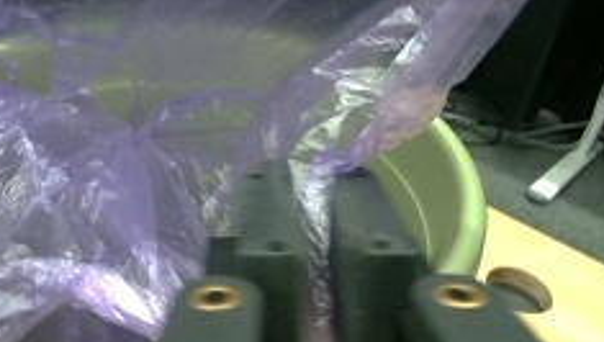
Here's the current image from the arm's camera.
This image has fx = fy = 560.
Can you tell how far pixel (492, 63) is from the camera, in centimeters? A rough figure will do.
186 cm.
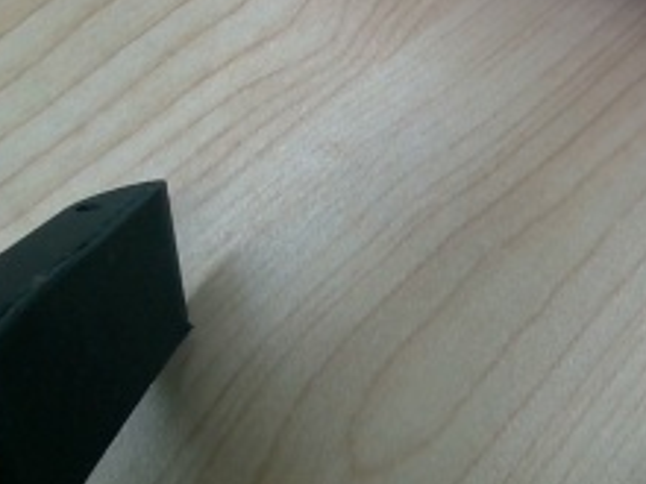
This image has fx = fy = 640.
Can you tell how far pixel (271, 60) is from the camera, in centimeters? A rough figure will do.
12 cm.
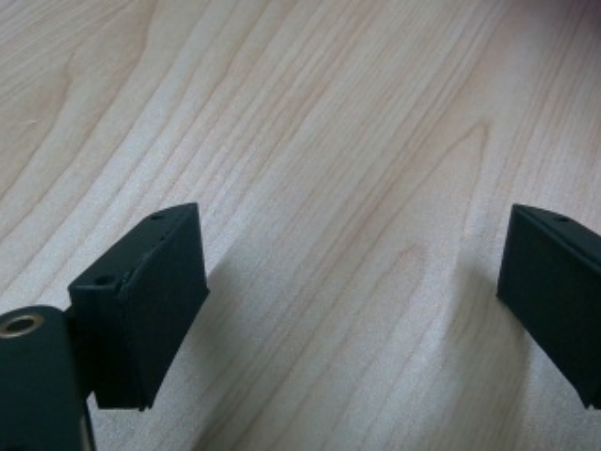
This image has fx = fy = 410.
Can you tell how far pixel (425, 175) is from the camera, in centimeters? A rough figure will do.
12 cm.
